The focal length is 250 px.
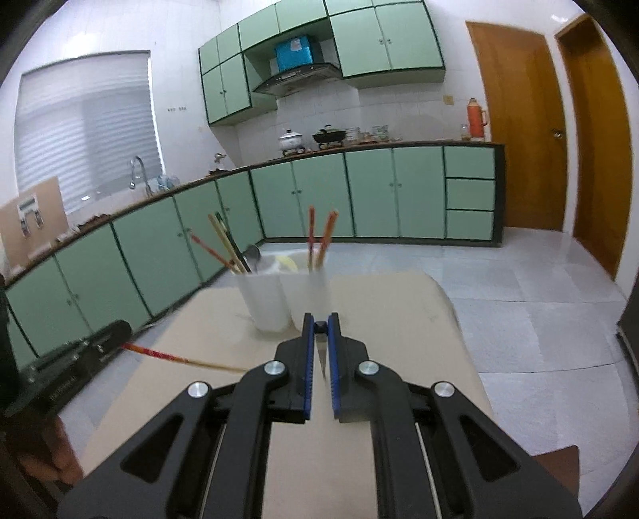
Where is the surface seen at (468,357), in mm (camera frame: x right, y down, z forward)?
(209, 136, 283)

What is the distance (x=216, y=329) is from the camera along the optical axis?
0.442 metres

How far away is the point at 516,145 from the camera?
146.2cm

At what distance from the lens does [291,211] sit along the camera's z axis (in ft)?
7.049

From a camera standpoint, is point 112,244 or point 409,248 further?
point 409,248

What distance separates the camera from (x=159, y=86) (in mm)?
1505

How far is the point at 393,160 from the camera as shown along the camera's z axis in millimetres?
1584

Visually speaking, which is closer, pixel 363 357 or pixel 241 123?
pixel 363 357

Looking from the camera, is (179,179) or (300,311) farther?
(179,179)

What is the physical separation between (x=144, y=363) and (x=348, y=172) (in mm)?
1747

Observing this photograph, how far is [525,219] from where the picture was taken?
171.2cm

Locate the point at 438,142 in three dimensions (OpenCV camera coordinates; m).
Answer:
(0.795, -0.806, 1.381)

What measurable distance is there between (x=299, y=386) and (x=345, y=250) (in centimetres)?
186.8

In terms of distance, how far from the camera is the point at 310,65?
1501 mm

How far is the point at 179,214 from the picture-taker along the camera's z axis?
1.475 meters

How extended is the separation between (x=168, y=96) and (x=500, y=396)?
3163mm

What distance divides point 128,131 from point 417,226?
2538mm

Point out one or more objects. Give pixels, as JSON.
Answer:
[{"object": "red-ended chopstick", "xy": [176, 358]}]
